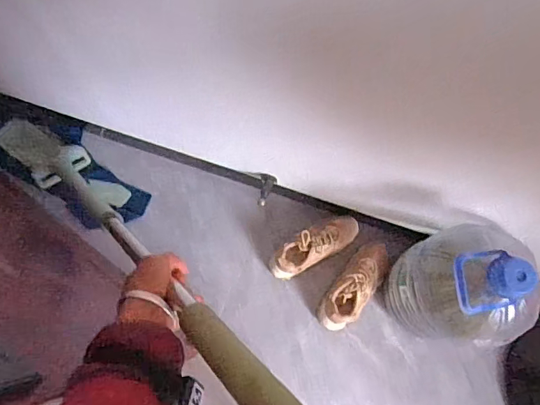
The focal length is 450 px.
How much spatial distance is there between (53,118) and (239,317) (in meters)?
0.74

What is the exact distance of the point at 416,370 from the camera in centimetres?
110.8

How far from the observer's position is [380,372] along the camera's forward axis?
3.645ft

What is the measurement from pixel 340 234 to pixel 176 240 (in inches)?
16.91

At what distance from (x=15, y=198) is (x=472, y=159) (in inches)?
46.79

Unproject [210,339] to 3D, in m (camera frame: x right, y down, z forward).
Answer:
(-0.051, 0.119, 0.388)

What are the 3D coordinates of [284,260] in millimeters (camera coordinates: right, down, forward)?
(35, 139, 1074)

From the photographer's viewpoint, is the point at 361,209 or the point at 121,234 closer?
the point at 121,234

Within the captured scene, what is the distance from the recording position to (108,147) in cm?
124.9

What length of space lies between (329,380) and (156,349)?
83.0cm

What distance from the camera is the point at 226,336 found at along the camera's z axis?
1.262 ft

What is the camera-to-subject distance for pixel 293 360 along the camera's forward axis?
112.4 centimetres

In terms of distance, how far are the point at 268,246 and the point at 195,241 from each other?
7.68 inches

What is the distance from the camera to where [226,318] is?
116.1cm

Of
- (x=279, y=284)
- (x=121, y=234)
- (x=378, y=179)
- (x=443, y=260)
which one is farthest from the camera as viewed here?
(x=279, y=284)

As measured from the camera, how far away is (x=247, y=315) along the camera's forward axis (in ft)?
3.82

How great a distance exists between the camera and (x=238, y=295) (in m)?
1.17

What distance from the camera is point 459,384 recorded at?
109.3cm

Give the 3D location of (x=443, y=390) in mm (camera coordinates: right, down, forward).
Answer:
(431, 465, 1094)

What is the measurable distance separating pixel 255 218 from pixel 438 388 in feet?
2.04

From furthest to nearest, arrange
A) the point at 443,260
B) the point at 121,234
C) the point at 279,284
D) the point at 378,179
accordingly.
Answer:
the point at 279,284 > the point at 378,179 > the point at 443,260 > the point at 121,234

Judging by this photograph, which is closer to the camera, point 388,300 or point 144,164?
point 388,300

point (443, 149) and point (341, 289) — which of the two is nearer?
point (443, 149)
